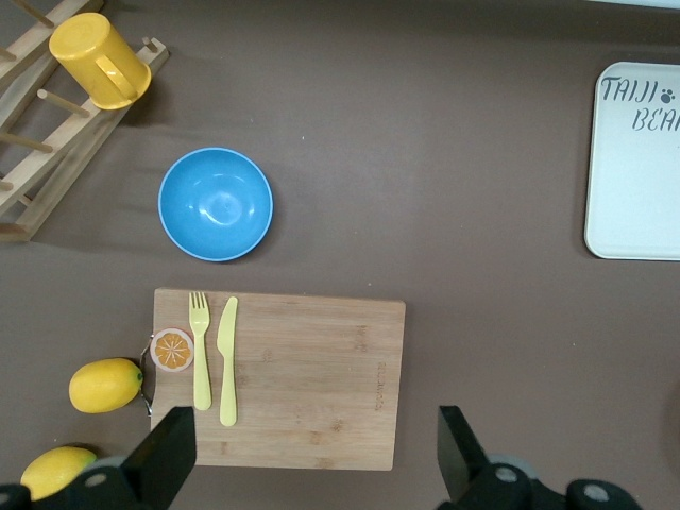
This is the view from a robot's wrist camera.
Prompt: Checking: how far is the spot at pixel (260, 351) from the spot at pixel (152, 329)? (in centimetres)
Response: about 14.8 centimeters

Prompt: How far back from the lens is the spot at pixel (556, 148)? (in centimetres)
Response: about 56.1 centimeters

Prompt: Along the viewing direction, how far away is the spot at pixel (560, 265)? (in centimetres)
Response: about 57.4 centimeters

Prompt: How much distance separates the camera from the spot at pixel (282, 159)? (in centimetres)
Response: about 54.0 centimeters

Prompt: What's the depth of the spot at pixel (152, 329) in this frame? (in centimetres)
Response: about 54.6 centimeters

Prompt: what is distance between the spot at pixel (420, 254) and the spot at pixel (282, 159)
(in centimetres)
Response: about 22.3 centimeters

Prompt: Does the spot at pixel (420, 254) fall at a range of less than 38 centimeters from the camera? Yes or no?
Response: no

Prompt: How far is the spot at pixel (68, 318) from me, looking through this camera? (in centimetres)
Response: about 53.8 centimeters

